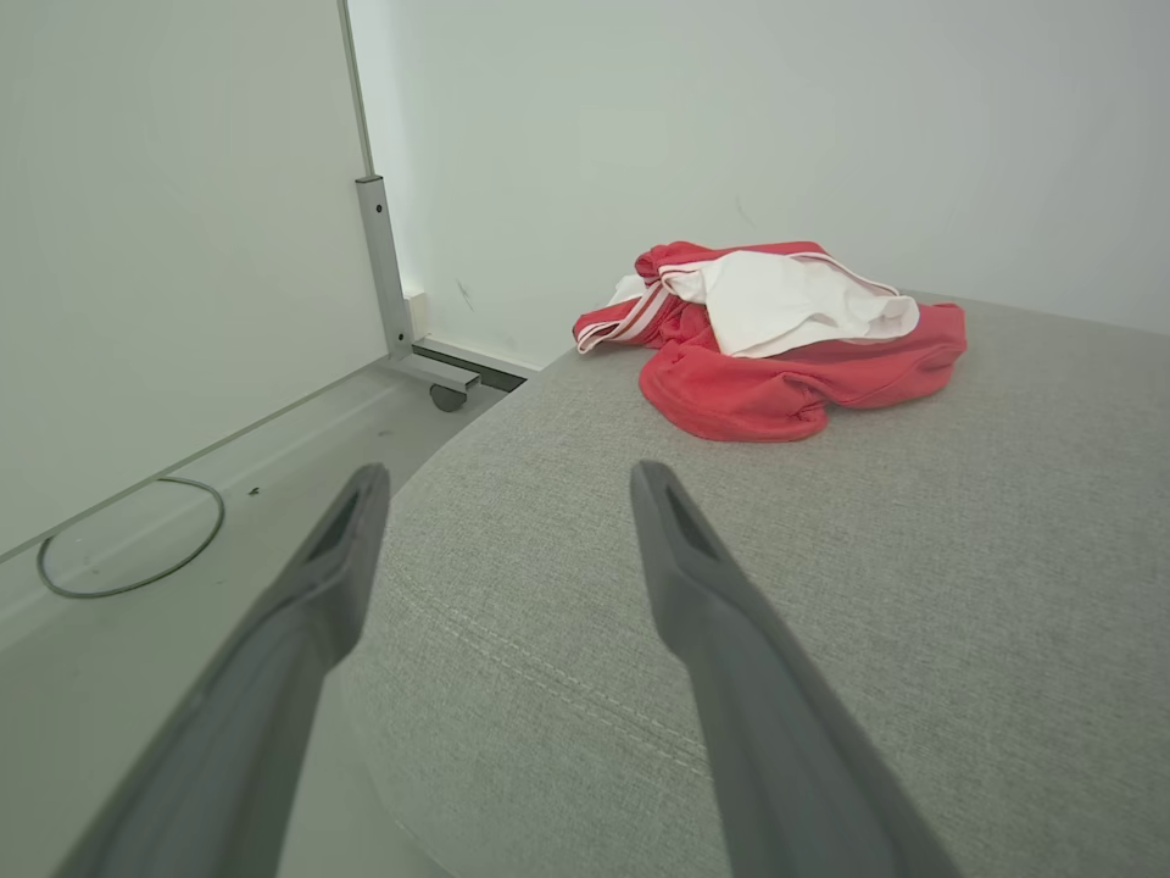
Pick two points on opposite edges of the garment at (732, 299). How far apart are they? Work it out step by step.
Actual size ≈ 20.5 cm
Opposite edges: (613, 298), (913, 301)
Size in the image = √((913 - 613)² + (301 - 298)²) = 300 px
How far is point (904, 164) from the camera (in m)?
0.594
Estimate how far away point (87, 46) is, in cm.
56.7
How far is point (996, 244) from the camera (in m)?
0.579
